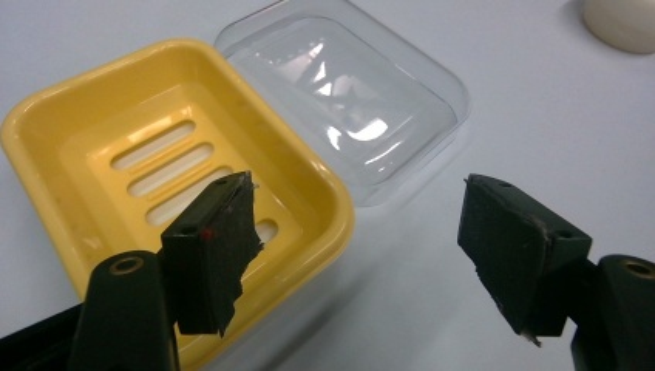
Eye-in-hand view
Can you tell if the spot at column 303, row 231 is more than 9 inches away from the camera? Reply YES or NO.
NO
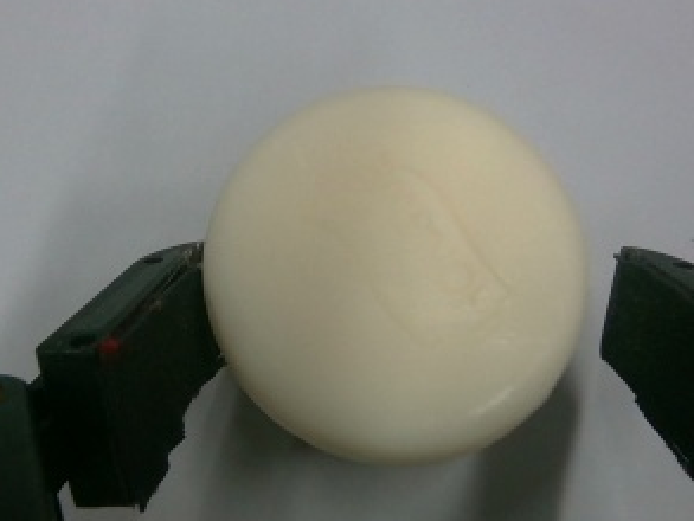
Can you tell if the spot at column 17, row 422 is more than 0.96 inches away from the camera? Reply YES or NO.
YES
